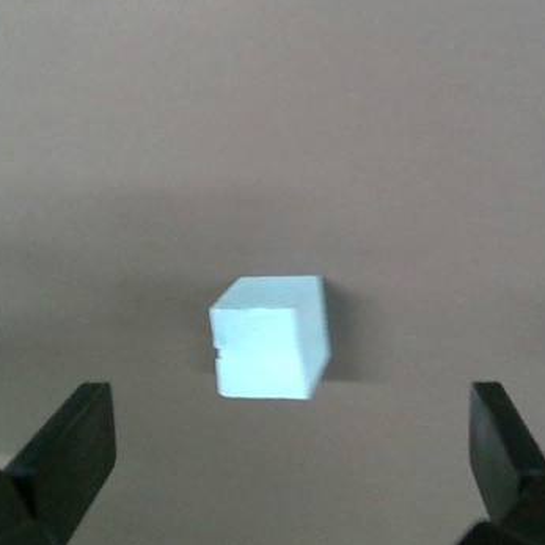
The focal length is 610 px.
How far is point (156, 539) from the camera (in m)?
0.495
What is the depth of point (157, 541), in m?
0.496
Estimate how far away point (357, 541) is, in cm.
45.8
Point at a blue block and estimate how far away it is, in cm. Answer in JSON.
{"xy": [269, 321], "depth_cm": 36.1}
